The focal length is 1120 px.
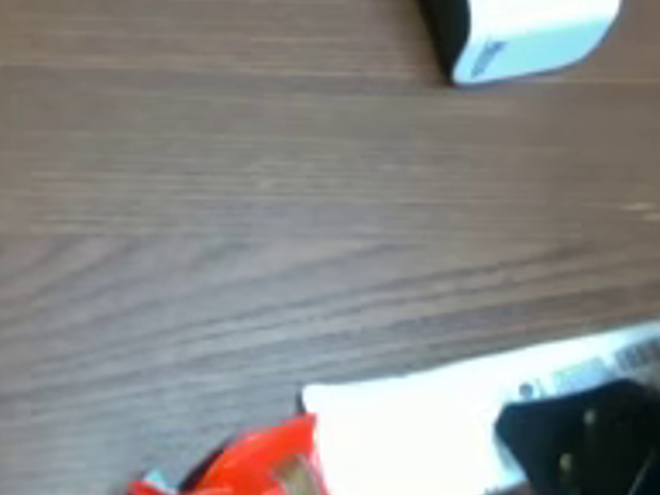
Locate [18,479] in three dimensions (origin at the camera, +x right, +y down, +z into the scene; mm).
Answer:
(-140, 103, 501)

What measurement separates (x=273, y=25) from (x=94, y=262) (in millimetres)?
165

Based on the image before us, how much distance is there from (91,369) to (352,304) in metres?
0.134

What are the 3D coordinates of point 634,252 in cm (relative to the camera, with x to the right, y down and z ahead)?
(16.3, 0.2, 61.7)

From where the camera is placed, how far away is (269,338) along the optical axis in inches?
21.65

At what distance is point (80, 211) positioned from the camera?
54.3 centimetres

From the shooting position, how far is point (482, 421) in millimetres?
564

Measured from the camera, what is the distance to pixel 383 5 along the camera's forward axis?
2.039 feet

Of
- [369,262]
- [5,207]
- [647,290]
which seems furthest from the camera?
[647,290]

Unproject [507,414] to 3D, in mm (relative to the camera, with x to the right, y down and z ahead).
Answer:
(82, 78, 540)

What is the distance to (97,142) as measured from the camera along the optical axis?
1.822 feet

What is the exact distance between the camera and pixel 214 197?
0.563 metres

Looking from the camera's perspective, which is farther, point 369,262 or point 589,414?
point 369,262

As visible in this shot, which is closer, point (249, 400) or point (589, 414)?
point (589, 414)

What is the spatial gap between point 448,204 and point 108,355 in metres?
0.195

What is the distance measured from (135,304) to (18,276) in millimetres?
57

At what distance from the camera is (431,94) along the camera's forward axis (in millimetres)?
613

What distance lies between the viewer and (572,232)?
612 millimetres

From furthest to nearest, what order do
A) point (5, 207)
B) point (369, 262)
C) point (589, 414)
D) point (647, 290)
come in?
point (647, 290), point (369, 262), point (5, 207), point (589, 414)

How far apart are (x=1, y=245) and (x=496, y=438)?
0.259 metres

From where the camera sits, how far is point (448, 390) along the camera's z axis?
56.4cm

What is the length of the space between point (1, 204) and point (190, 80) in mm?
118
